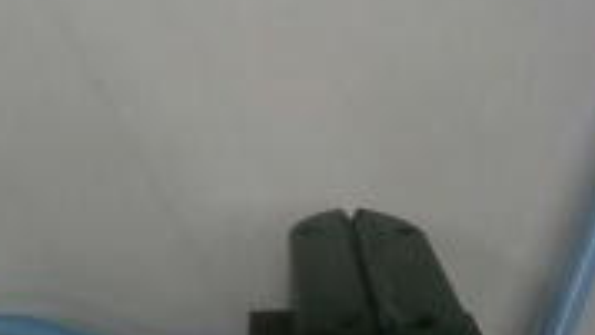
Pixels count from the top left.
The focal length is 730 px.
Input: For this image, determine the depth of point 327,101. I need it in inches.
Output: 4.8in
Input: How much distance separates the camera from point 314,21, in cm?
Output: 12.4cm
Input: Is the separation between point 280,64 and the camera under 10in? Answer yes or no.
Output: yes
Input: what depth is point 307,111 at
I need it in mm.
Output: 121mm
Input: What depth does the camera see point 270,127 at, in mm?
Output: 121mm
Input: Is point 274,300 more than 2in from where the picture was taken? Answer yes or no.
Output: yes
